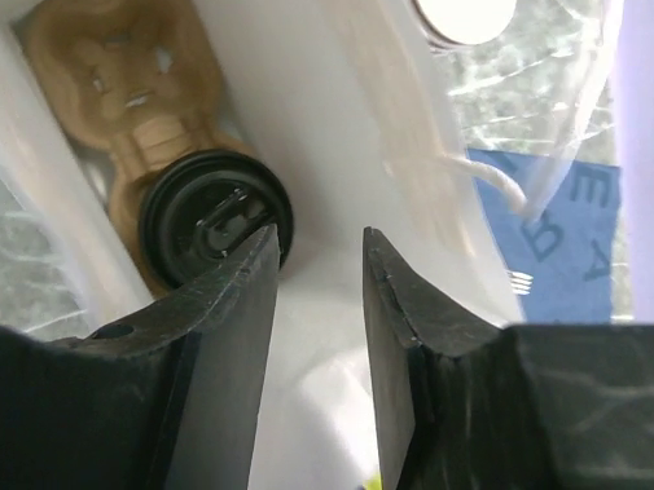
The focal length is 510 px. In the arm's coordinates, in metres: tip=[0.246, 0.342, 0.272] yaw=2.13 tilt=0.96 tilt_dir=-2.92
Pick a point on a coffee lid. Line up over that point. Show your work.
Coffee lid: at (202, 219)
Going straight down, the gripper lands at: (217, 212)
Error right in the picture ≈ -0.008 m
Error up in the picture ≈ -0.003 m
Picture right, in the arm's axes = (cos(yaw), sin(yaw)) = (cos(2.13), sin(2.13)) = (-0.531, 0.848)
Picture up, in the arm's axes = (-sin(yaw), cos(yaw)) = (-0.848, -0.531)
Move = error right × picture right + error up × picture up = -0.008 × (-0.531, 0.848) + (-0.003) × (-0.848, -0.531) = (0.007, -0.005) m
Target = tip + move = (0.246, 0.342) + (0.007, -0.005) = (0.253, 0.337) m
Distance to move = √(0.007² + (-0.005)²) = 0.009 m
Already lined up (within 0.02 m)? 0.009 < 0.02, so yes
